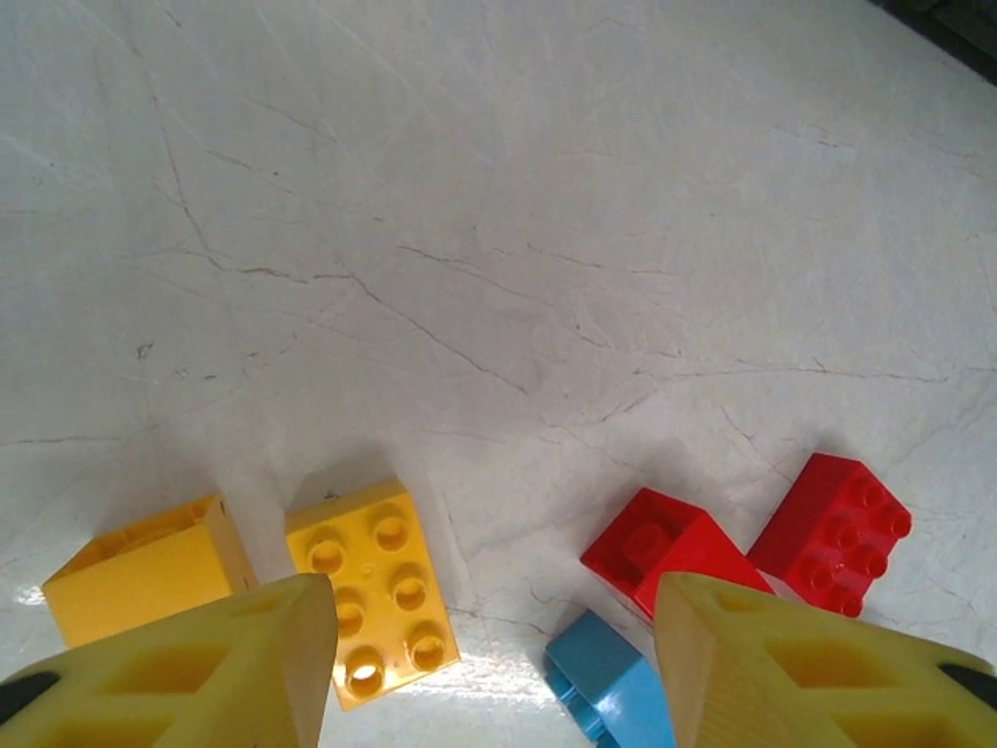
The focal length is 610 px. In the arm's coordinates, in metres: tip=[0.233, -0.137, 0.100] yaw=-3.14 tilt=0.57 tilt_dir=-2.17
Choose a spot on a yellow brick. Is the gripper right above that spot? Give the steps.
Yellow brick: pixel (362, 538)
Going straight down, the gripper lands at: (404, 519)
Offset right in the image ≈ -0.010 m
Offset up in the image ≈ -0.004 m
Image right, in the arm's axes = (cos(yaw), sin(yaw)) = (cos(-3.14), sin(-3.14)) = (-1.000, -0.002)
Image up, in the arm's axes = (-sin(yaw), cos(yaw)) = (0.002, -1.000)
Move = offset right × image right + offset up × image up = -0.010 × (-1.000, -0.002) + (-0.004) × (0.002, -1.000) = (0.010, 0.004) m
Target = tip + move = (0.233, -0.137) + (0.010, 0.004) = (0.243, -0.133) m
Distance to move = √(0.010² + 0.004²) = 0.011 m
Lined up (within 0.02 m)? 0.011 < 0.02, so yes
